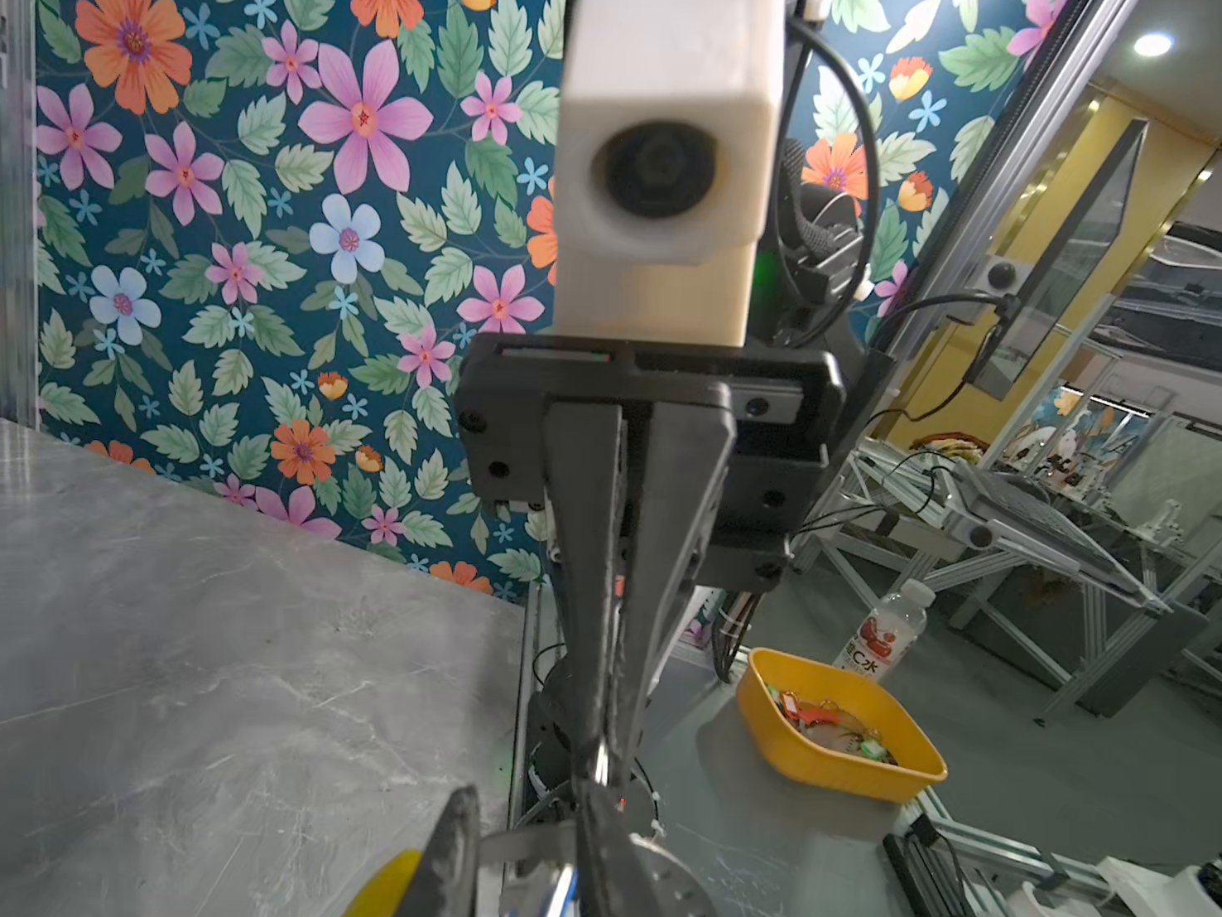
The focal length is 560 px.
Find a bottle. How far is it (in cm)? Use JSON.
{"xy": [887, 634], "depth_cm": 81.7}
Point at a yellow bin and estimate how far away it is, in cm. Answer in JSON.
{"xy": [826, 769], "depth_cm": 65.0}
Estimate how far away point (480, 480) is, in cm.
18.0
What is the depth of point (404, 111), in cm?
60.1
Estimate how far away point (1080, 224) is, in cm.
46.1
